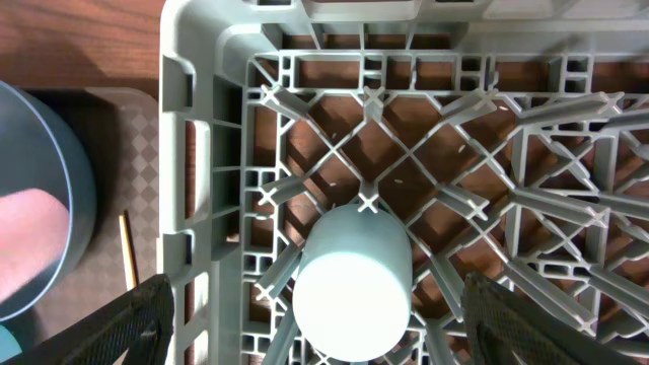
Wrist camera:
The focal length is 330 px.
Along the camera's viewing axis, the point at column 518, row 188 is 22.2cm out.
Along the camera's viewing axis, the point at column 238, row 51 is 22.9cm out.
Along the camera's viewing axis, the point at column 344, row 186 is 26.2cm out.
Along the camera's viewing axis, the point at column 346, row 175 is 26.1cm out.
